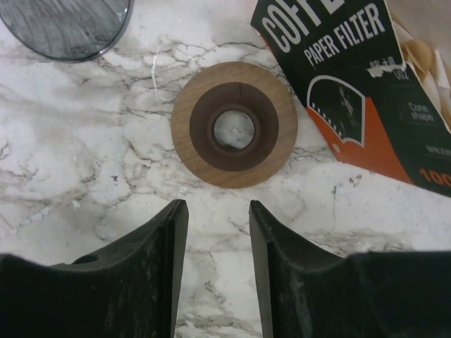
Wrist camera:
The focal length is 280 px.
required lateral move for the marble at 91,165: left
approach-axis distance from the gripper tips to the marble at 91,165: 8.0 centimetres
